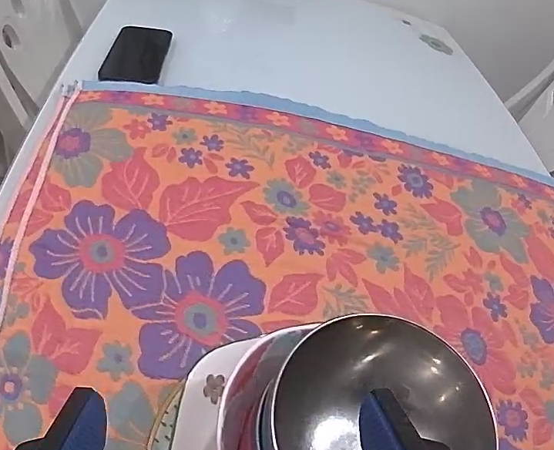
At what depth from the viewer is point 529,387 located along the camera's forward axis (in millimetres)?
395

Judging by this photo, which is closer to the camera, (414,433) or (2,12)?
(414,433)

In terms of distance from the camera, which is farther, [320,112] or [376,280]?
[320,112]

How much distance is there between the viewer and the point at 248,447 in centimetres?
19.0

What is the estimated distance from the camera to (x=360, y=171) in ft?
1.76

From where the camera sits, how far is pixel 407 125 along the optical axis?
666 millimetres

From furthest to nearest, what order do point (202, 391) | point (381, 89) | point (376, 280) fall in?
point (381, 89) → point (376, 280) → point (202, 391)

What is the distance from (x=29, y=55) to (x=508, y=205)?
2.311ft

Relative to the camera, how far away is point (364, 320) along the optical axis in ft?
0.76

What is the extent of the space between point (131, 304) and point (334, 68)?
53.9cm

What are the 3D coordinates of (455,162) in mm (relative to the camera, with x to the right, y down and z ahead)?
(250, -91, 626)

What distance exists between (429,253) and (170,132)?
30.1 centimetres

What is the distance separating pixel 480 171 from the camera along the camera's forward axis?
0.63 metres

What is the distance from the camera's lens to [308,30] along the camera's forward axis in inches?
32.67

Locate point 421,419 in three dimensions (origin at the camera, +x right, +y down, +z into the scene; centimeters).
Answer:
(7.6, 9.8, 22.2)

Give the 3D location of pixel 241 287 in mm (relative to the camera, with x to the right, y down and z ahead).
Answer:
(-29, 51, 380)

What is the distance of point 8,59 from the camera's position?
53.6cm

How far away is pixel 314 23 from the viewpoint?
86.6 centimetres

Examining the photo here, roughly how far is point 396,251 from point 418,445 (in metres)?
0.38

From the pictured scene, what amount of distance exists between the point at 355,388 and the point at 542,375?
0.31m

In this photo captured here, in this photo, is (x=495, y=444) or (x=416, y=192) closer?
(x=495, y=444)

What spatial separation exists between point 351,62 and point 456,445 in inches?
26.99

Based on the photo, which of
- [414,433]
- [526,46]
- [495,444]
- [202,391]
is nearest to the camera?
[414,433]
